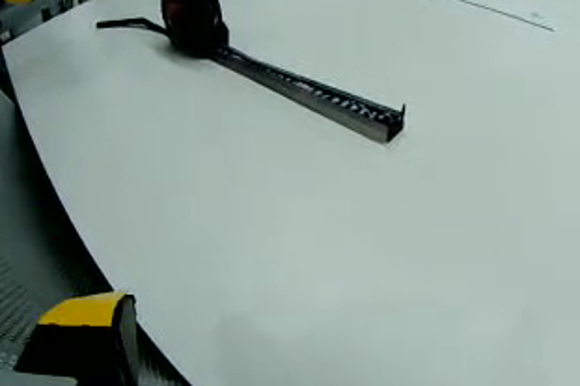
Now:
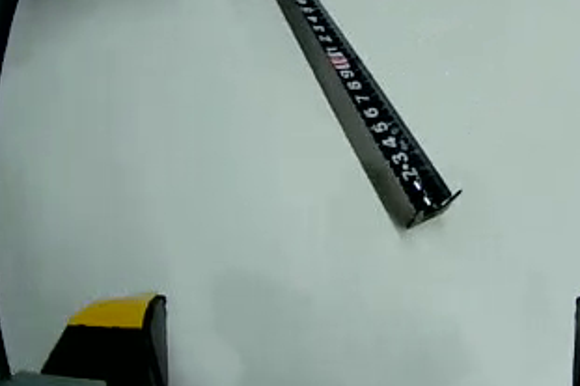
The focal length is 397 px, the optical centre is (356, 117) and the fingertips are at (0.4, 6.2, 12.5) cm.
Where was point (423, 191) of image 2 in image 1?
[387, 118]
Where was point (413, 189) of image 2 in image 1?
[381, 119]
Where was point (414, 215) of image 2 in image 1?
[387, 132]
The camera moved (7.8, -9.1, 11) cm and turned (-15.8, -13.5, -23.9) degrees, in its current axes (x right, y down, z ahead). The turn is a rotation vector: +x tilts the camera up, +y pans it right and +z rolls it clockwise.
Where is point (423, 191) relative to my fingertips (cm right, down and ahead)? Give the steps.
In image 1: (387, 118)
Lens distortion: small
Corrected for the turn = (387, 118) rotated by (15.8, 13.5, 23.9) degrees = (506, 40)
Parallax in y = 40 − 191 = -151 px
Pixels from centre = 40 − 117 = -77 px
Depth = (focal length × move down − pixels from centre × move ahead) / parallax = (397 × (-9.1) − (-77) × 11) / (-151) = (-3612.7 − (-847)) / (-151) = -2765.7 / (-151) = 18.3 cm
Right of the camera = (x − centre x) × depth / focal length = (423 − 356) × 18.3 / 397 = 3.1 cm
Down from the camera = (y − centre y) × depth / focal length = (191 − 117) × 18.3 / 397 = 3.4 cm
Offset = (right, down, depth) − fingertips = (3.1, 3.4, 18.3) − (0.4, 6.2, 12.5) = (2.7, -2.8, 5.8) cm
Between the fingers? no
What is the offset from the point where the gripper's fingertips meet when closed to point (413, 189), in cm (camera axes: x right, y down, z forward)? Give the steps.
In image 1: (381, 119)
Lens distortion: small
Corrected for the turn = (381, 119) rotated by (15.8, 13.5, 23.9) degrees = (499, 39)
Parallax in y = 39 − 189 = -150 px
Pixels from centre = 39 − 117 = -78 px
Depth = (focal length × move down − pixels from centre × move ahead) / parallax = (397 × (-9.1) − (-78) × 11) / (-150) = (-3612.7 − (-858)) / (-150) = -2754.7 / (-150) = 18.4 cm
Right of the camera = (x − centre x) × depth / focal length = (413 − 356) × 18.4 / 397 = 2.6 cm
Down from the camera = (y − centre y) × depth / focal length = (189 − 117) × 18.4 / 397 = 3.3 cm
Offset = (right, down, depth) − fingertips = (2.6, 3.3, 18.4) − (0.4, 6.2, 12.5) = (2.2, -2.9, 5.9) cm
Between the fingers? no
